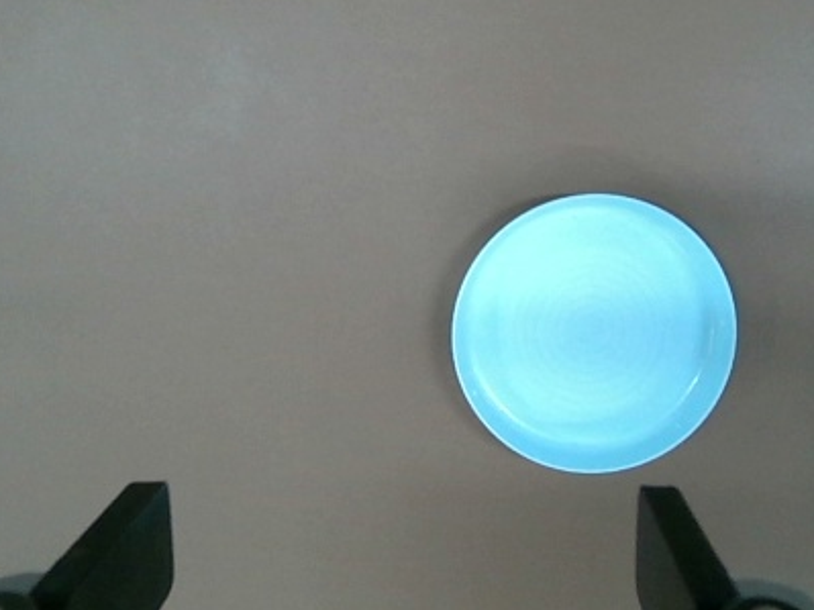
Q: distance left right from fingers to the blue plate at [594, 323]?
A: 0.104 m right
Q: How far should I advance the hand so its fingertips are level with the blue plate?
A: 0.362 m
